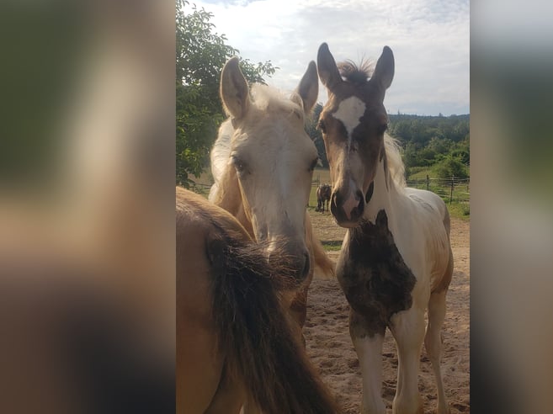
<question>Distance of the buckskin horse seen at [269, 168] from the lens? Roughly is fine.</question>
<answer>1.17 metres.</answer>
